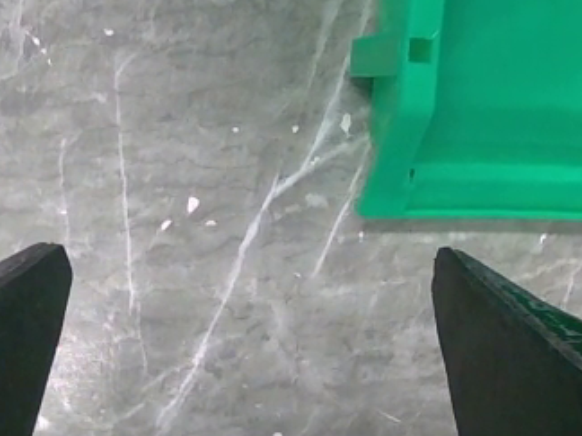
Q: Tell me the distance from the viewpoint to the point at (270, 187). Round it.
A: 0.27 metres
Q: What's the length of the vector from the point at (354, 219) to the point at (365, 8)? Round it.
A: 0.08 metres
Q: I'd like the distance from the camera to the point at (365, 8). Round it.
A: 0.27 metres
Q: I want to know how far the point at (354, 219) is from the camera. Round it.
A: 0.28 metres
